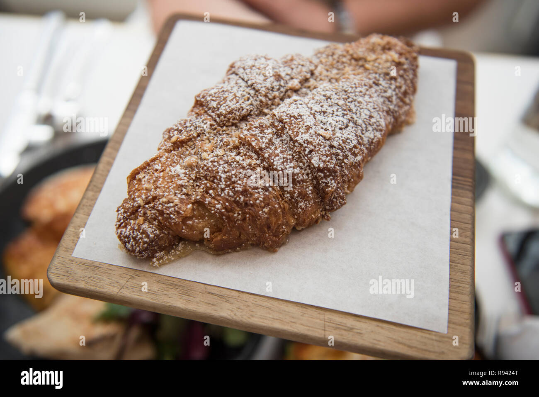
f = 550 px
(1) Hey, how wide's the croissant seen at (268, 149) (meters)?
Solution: 0.083 m
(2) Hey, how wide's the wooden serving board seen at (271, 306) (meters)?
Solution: 0.193 m
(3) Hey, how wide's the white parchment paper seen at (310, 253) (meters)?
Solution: 0.173 m
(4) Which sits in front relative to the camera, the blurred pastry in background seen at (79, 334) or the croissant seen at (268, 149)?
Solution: the croissant
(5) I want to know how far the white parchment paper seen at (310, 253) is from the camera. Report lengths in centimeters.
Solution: 27.0 cm
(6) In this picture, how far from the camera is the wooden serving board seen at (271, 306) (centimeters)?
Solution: 25.3 cm
